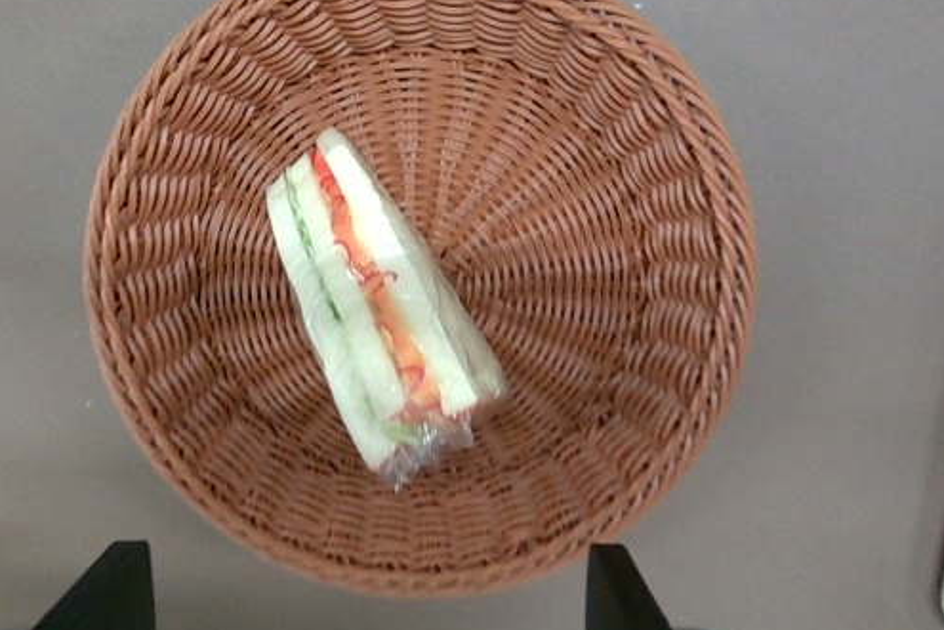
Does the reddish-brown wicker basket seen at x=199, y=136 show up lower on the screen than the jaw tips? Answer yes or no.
No.
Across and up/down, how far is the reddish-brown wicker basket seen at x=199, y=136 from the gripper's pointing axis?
It's 9.0 centimetres to the left and 10.4 centimetres up in the gripper's frame.
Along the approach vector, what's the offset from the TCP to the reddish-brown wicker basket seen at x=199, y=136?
Roughly 18.7 centimetres ahead of the tips.
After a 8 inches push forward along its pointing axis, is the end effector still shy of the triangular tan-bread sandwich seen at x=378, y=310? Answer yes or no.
no
